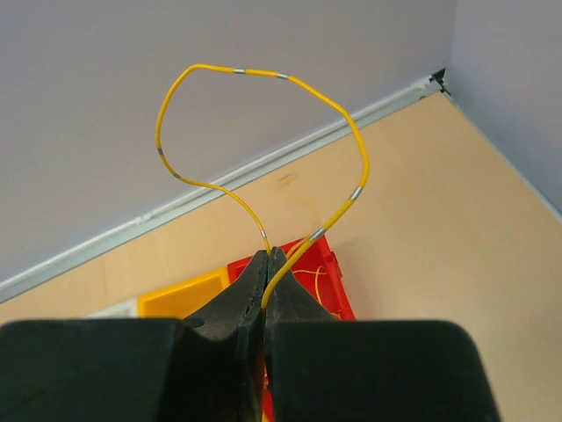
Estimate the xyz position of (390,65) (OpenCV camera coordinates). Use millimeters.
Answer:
(152, -209, 488)

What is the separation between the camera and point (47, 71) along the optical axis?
341mm

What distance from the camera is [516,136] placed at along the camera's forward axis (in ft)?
1.478

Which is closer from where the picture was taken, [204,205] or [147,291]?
[147,291]

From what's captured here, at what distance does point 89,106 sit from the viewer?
0.387 metres

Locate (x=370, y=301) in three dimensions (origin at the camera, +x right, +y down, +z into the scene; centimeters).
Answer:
(10.6, 10.6, 41.9)

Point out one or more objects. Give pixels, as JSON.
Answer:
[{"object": "looped yellow strand", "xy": [237, 70]}]

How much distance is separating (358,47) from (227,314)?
44.6cm

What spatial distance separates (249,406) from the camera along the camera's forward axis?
70 mm

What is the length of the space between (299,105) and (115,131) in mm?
246

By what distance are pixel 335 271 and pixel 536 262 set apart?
235 millimetres

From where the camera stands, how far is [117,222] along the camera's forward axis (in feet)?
1.879

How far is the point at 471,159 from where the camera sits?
46.5cm

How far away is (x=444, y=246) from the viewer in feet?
1.392

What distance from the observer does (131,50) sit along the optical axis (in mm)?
351

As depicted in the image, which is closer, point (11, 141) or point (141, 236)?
point (11, 141)

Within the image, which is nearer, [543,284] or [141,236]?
[543,284]

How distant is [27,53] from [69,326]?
15.58 inches
